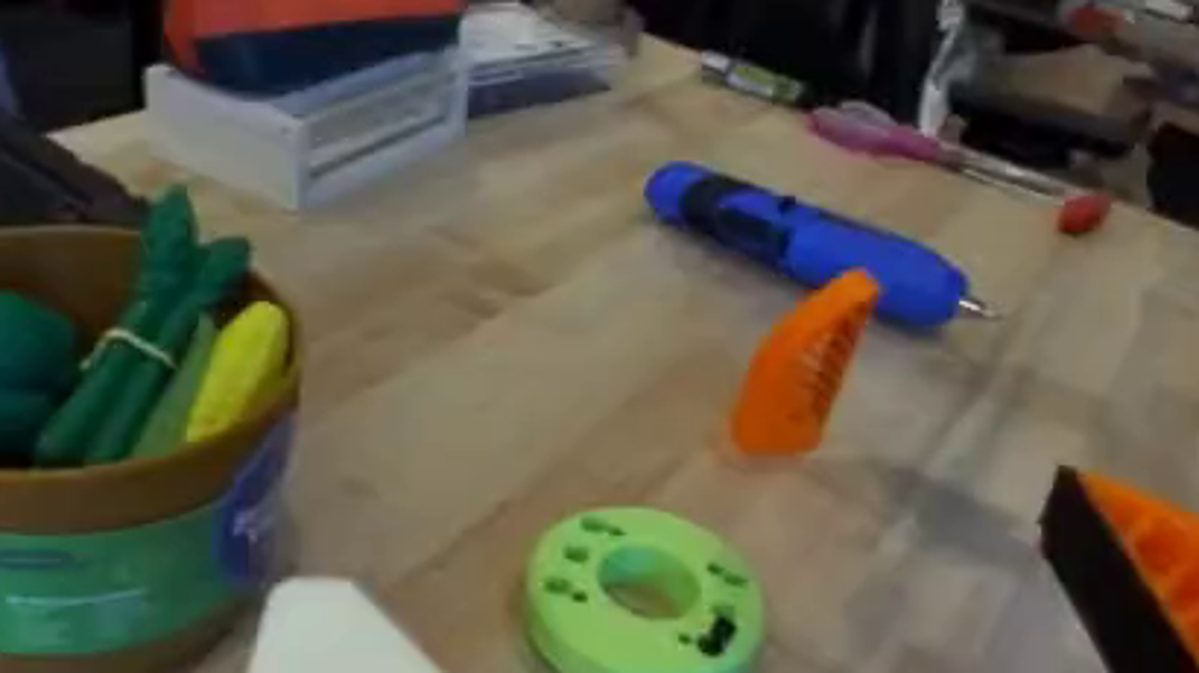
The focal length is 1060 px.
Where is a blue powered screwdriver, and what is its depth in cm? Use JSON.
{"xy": [802, 235], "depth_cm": 62.5}
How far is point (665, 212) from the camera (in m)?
0.677
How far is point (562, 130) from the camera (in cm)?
79.2
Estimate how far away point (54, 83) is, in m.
2.794
